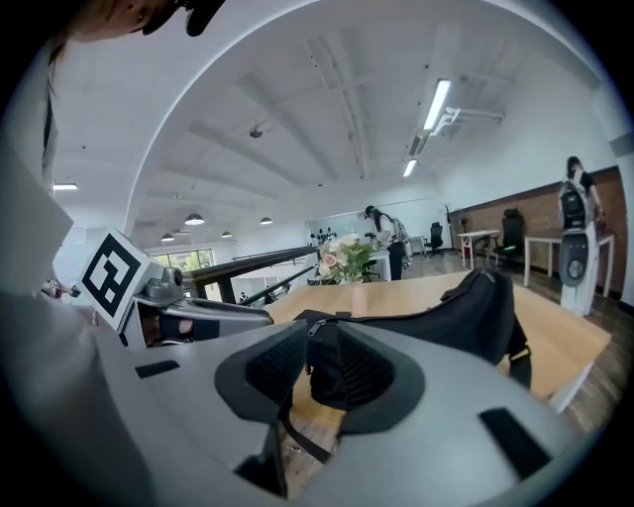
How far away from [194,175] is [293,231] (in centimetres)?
381.8

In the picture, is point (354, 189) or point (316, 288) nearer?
point (316, 288)

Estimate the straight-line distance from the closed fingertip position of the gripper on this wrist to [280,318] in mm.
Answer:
569

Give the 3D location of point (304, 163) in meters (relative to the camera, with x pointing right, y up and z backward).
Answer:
(-0.426, 2.652, -4.208)

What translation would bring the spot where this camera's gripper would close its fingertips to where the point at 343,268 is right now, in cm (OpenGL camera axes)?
(8.8, -0.8, -37.7)

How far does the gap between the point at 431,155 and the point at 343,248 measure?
5.103 metres

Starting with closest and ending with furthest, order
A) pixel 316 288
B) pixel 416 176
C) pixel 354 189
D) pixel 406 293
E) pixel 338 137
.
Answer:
pixel 406 293 → pixel 316 288 → pixel 338 137 → pixel 416 176 → pixel 354 189

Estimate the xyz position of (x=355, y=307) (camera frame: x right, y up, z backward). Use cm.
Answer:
(14.2, -22.2, -55.0)

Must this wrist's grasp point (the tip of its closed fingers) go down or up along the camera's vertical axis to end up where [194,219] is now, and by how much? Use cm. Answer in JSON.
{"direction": "up", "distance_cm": 87.4}

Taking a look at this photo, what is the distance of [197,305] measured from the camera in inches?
4.99

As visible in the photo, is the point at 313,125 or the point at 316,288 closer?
the point at 316,288

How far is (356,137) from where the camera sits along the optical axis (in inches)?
116.56

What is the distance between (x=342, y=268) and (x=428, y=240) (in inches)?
213.55

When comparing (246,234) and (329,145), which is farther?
(246,234)

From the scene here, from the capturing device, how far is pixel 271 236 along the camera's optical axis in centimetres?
586.2

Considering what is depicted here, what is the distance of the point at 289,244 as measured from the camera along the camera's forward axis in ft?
18.958

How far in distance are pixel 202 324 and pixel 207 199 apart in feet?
19.182

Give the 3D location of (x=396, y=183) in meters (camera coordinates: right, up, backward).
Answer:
(2.913, 2.482, -4.939)

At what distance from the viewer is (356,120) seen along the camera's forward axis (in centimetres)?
238.5

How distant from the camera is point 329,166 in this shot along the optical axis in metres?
4.538

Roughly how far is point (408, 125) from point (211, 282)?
14.454 feet

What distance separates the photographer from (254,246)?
5.851 m

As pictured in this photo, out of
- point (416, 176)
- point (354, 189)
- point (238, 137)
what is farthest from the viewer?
point (354, 189)

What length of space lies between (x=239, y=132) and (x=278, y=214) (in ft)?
11.915

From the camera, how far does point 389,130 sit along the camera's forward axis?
2.794m

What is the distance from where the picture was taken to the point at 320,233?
19.195ft

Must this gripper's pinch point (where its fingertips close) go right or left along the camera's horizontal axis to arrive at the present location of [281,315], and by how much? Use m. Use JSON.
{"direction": "left", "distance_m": 0.156}
